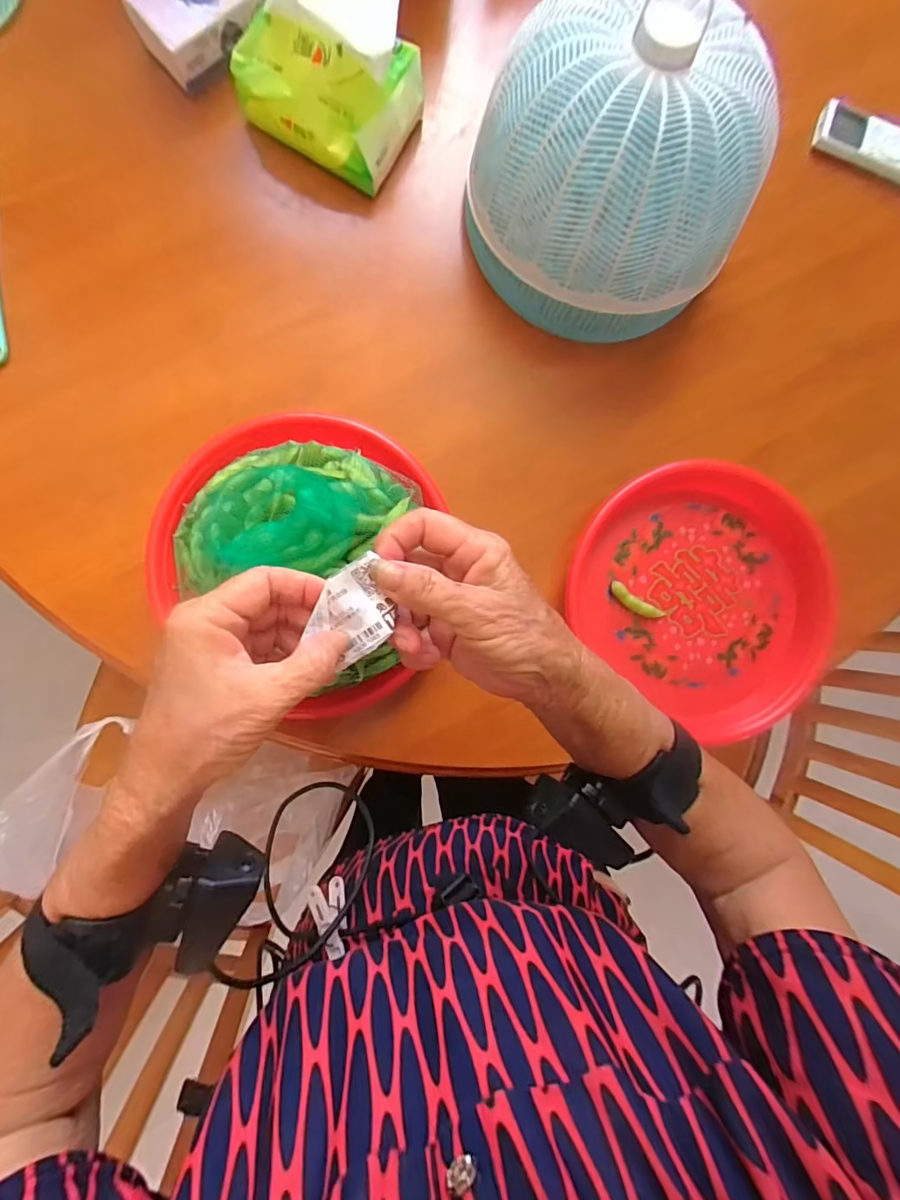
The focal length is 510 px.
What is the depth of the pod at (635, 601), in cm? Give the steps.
Opposite edges: (609, 582), (662, 618)
Real size ≈ 6.0 cm
Size in pixels = sqrt((662 - 609)^2 + (618 - 582)^2) = 64 px
Distance from the camera = focal length * real size / size in pixels = 510 * 6.0 / 64 = 47.8 cm
